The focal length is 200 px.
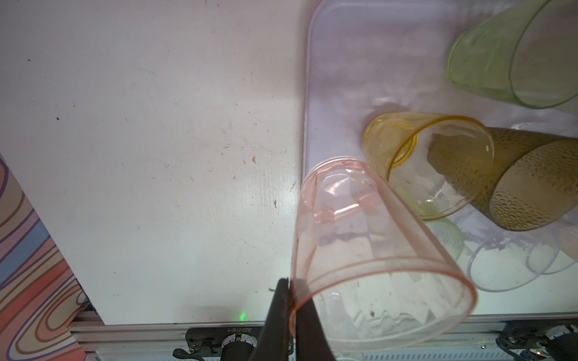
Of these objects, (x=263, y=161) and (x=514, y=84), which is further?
(x=263, y=161)

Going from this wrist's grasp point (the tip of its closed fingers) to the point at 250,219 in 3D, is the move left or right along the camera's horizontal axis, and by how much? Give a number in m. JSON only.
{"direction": "left", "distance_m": 0.056}

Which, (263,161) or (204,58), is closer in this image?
(204,58)

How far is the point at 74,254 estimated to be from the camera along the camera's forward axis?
0.996 feet

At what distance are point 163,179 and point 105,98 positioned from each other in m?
0.100

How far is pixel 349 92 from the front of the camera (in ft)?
0.716

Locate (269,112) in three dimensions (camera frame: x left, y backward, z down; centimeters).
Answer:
(2.3, -22.6, -6.8)

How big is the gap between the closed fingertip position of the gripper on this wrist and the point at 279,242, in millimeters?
208

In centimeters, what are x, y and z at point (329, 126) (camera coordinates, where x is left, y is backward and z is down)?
(-4.6, -23.2, -5.5)

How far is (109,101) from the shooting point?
0.221 m

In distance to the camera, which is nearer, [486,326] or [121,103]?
[121,103]

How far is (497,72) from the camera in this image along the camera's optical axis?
150mm

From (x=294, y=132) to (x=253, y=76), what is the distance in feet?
0.232

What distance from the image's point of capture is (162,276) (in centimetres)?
32.4

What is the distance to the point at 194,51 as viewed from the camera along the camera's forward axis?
0.666 ft

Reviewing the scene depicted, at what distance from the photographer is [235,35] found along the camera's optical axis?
19.8 cm

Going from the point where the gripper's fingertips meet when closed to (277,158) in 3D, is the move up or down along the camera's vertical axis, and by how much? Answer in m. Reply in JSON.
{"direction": "up", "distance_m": 0.073}

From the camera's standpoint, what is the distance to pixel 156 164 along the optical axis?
25.0cm

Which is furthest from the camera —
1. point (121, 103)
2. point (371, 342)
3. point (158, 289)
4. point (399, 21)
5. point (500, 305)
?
point (500, 305)

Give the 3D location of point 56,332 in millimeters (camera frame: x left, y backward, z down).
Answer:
(408, -351, 253)

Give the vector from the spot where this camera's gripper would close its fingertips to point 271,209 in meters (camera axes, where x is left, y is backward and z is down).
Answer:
(0.025, -0.181, -0.010)

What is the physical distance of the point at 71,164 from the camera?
249mm

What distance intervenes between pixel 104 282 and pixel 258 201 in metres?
0.295

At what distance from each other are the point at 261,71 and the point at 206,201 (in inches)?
6.56

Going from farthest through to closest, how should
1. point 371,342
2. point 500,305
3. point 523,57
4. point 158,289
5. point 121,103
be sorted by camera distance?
point 500,305 → point 158,289 → point 121,103 → point 523,57 → point 371,342

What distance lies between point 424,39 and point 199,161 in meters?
0.272

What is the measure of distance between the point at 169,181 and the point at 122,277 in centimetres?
19.6
